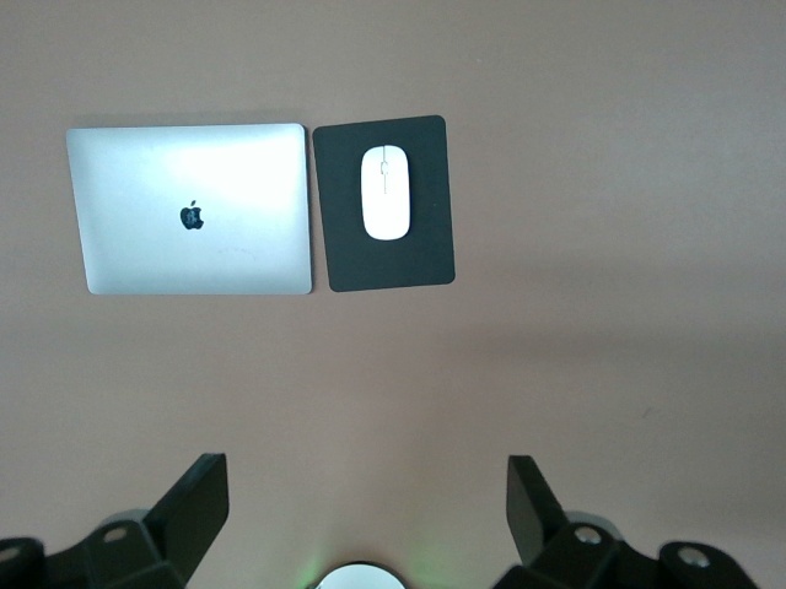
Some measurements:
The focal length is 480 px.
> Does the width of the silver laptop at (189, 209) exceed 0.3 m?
No
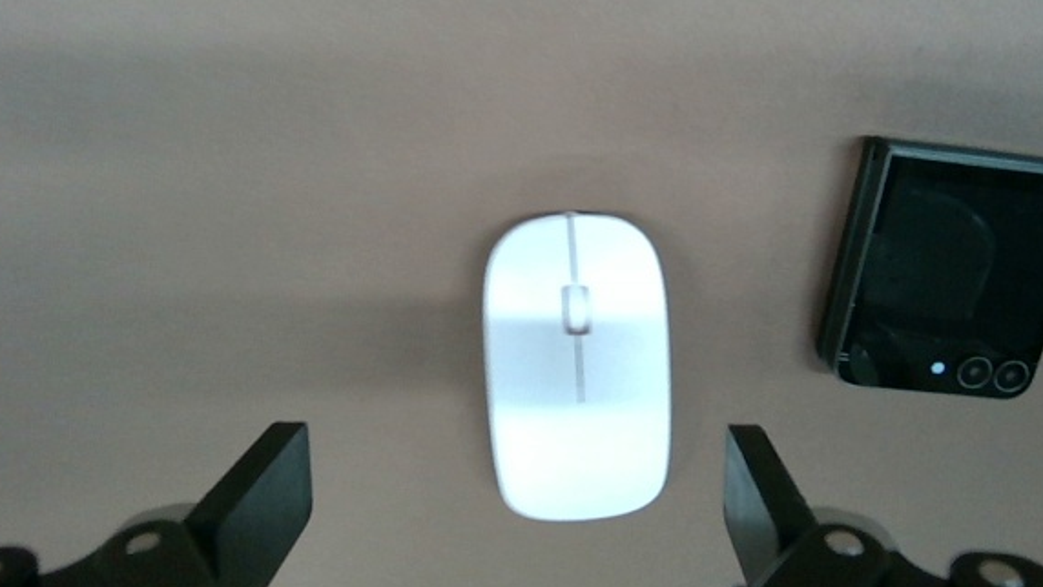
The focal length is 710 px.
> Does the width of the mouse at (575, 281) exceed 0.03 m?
Yes
